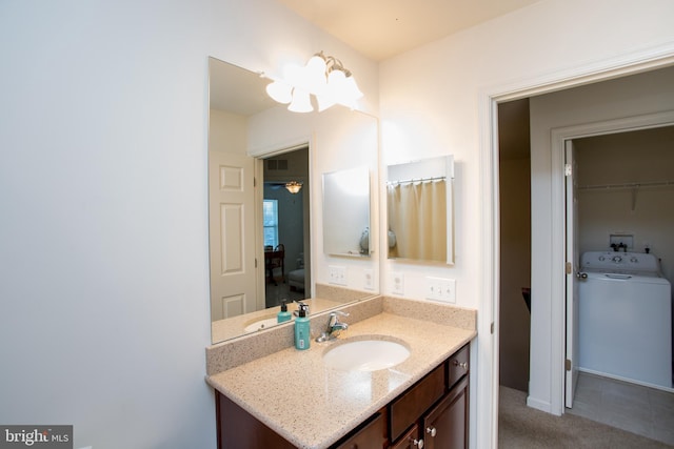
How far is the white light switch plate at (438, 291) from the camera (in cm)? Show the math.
Edges: (425, 290), (456, 290)
Real span ~ 16.2 cm
Span in pixels = 456 - 425 = 31 px
Focal length ~ 320 px
Distance from the camera = focal length * real span / span in pixels = 320 * 16.2 / 31 = 167.2 cm
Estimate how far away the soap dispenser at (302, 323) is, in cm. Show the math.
Edges: (302, 302), (302, 350)
Real span ~ 20.7 cm
Span in pixels = 350 - 302 = 48 px
Distance from the camera = focal length * real span / span in pixels = 320 * 20.7 / 48 = 138.0 cm
